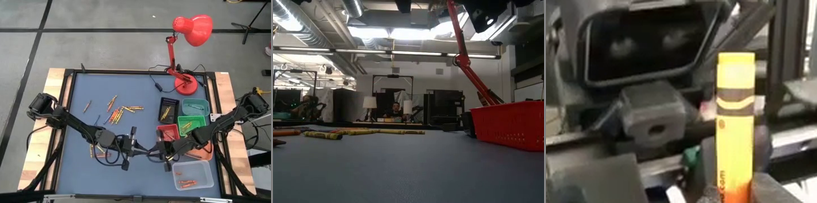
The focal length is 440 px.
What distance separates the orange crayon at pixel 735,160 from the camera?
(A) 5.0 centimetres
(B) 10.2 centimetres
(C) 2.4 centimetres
(B)
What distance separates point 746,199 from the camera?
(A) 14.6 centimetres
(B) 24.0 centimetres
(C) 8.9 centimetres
(C)
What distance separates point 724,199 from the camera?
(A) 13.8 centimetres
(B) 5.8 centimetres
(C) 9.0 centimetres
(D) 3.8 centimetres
(C)
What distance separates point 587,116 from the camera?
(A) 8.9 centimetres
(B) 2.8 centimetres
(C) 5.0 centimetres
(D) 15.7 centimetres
(D)
